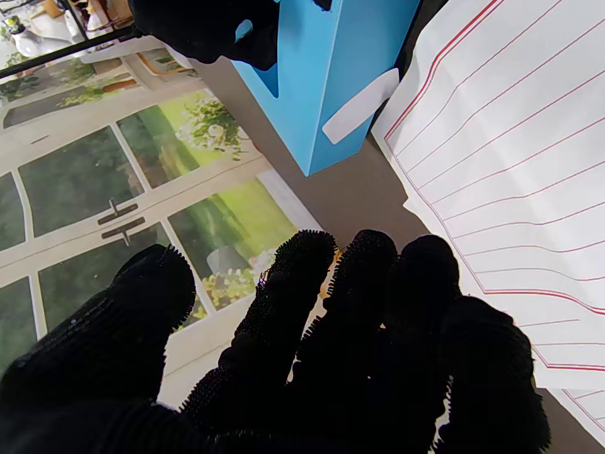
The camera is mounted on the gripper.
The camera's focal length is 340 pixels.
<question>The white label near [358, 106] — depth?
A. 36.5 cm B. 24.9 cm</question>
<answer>B.</answer>
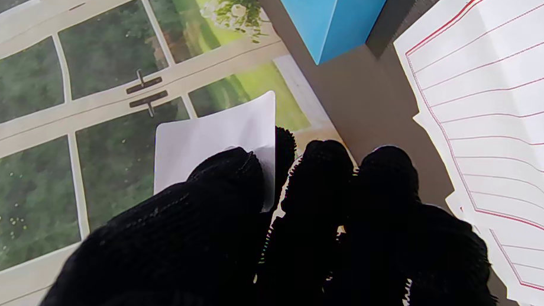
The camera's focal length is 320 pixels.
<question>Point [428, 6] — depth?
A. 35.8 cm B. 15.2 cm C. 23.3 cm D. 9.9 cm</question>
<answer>C.</answer>
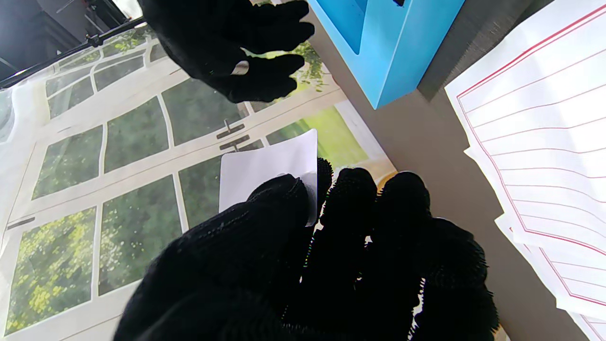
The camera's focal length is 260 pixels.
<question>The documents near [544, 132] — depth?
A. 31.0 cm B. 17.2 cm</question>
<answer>B.</answer>
